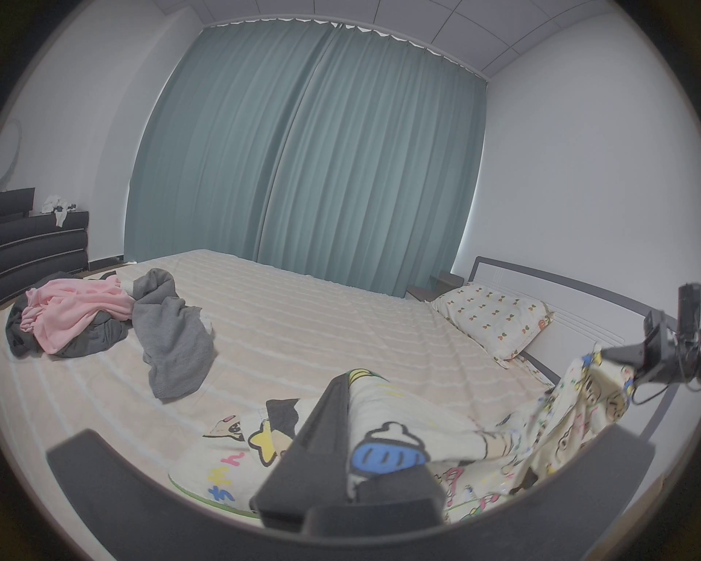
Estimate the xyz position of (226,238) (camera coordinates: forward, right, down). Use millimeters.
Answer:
(1362, -1002, -340)

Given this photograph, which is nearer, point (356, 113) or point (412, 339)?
point (412, 339)

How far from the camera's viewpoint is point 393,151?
1330mm

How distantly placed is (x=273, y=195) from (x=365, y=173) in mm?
730

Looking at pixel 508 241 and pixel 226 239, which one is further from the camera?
pixel 226 239

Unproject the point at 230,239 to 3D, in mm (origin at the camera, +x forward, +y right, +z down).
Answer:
(1364, -966, -332)

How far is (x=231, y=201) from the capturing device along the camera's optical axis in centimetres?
129.8

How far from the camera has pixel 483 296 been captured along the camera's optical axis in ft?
3.288

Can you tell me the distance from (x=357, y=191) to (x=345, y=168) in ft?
0.681

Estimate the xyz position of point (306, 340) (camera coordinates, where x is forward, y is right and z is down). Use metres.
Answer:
(0.512, -0.121, 0.170)

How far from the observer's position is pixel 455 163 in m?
1.382

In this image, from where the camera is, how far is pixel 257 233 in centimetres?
136.7

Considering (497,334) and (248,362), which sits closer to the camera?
(248,362)

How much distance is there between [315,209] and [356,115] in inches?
33.79

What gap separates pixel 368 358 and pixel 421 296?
115.7 cm

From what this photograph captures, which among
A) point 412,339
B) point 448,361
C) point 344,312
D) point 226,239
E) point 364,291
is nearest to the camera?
point 448,361

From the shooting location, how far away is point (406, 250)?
1545 millimetres

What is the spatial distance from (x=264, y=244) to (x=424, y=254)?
1358 millimetres

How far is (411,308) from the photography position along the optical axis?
1.101 meters

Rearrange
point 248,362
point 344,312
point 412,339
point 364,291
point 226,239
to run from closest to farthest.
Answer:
point 248,362 → point 412,339 → point 344,312 → point 364,291 → point 226,239

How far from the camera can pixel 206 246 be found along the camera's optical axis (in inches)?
53.78

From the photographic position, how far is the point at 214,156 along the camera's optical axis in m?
1.189

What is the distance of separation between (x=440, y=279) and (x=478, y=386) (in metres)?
1.264
